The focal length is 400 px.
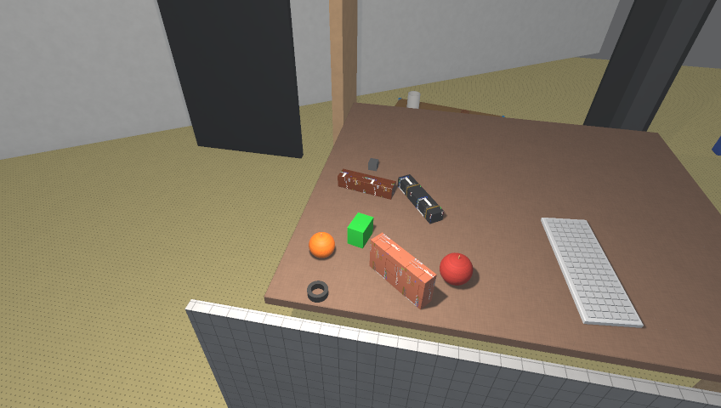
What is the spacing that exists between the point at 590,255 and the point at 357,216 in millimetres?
630

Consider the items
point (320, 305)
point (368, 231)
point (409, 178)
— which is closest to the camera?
point (320, 305)

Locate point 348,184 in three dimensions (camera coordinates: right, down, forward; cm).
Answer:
(-4.0, -6.2, 128.7)

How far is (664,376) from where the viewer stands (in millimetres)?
1785

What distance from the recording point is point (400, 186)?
1.297 metres

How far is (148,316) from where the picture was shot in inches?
77.82

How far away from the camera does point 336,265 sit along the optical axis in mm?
1045

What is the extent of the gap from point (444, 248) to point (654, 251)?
1.908ft

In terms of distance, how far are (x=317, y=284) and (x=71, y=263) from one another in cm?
196.3

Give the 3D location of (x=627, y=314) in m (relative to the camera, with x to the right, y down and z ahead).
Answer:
(0.618, 0.255, 0.926)

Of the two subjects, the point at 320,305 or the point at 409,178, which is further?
the point at 409,178

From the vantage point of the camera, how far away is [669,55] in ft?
6.767

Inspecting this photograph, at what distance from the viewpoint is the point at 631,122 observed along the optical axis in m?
2.313

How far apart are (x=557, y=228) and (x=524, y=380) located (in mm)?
674

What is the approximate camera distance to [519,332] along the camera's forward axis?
90.1 cm

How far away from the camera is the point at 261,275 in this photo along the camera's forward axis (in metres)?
2.188

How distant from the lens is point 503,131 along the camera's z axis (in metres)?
1.609

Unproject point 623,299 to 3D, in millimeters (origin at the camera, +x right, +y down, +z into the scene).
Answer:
(629, 229, 957)

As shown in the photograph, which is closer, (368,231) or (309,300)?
(309,300)

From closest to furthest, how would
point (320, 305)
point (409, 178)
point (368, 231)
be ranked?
point (320, 305), point (368, 231), point (409, 178)

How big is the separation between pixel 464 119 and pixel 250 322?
1333 millimetres

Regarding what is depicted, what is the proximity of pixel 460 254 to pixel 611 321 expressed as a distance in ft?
1.194

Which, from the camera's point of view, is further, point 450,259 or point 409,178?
point 409,178
